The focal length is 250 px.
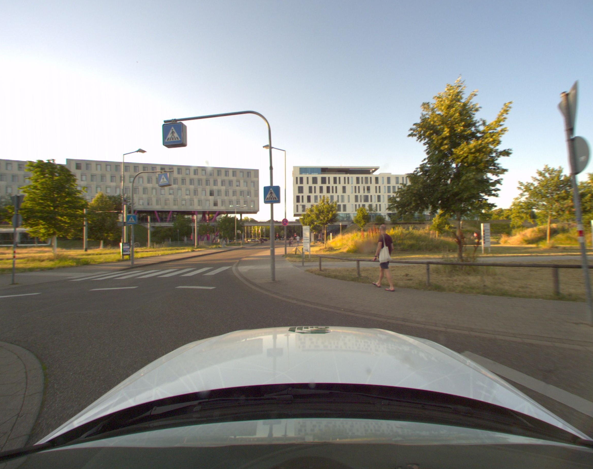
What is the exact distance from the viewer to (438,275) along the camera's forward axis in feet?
27.6

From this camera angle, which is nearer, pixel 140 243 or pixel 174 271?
pixel 174 271

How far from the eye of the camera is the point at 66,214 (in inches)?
839

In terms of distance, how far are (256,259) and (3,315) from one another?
12.3 metres

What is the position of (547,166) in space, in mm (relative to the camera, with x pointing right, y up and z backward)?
(20152, 5348, -19071)

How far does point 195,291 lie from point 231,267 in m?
6.07

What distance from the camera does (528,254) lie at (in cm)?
1606

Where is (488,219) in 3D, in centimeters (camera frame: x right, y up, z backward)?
(5407, 428, -6785)

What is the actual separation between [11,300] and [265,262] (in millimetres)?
10102

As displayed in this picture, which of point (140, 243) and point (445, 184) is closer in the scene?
point (445, 184)

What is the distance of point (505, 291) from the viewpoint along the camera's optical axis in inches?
237

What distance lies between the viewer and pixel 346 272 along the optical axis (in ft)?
33.4

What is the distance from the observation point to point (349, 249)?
73.4ft

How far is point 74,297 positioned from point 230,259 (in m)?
12.9

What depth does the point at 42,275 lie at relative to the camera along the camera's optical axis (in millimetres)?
13311

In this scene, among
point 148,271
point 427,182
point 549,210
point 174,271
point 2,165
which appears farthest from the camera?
point 2,165

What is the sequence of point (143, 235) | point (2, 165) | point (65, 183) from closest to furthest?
point (65, 183), point (143, 235), point (2, 165)

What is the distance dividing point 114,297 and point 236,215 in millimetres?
58243

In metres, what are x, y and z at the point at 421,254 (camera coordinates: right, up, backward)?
(9.11, -1.44, -17.76)

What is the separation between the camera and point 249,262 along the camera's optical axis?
51.2 feet

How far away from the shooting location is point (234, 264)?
1531cm

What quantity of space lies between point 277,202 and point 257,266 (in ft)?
18.8

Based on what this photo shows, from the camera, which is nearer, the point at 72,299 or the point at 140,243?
the point at 72,299
